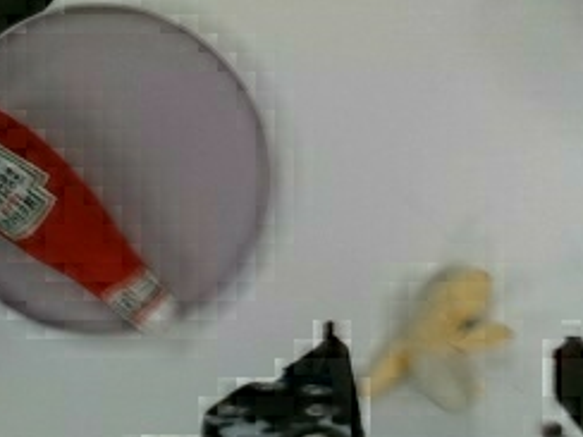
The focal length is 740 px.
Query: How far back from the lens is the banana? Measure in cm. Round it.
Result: The camera is 55 cm from the banana.
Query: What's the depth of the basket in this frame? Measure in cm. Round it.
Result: I don't see the basket anywhere in the frame.
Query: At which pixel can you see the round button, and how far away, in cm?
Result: I can't find the round button in this picture.
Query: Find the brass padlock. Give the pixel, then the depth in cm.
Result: No brass padlock in view, so I can't say.
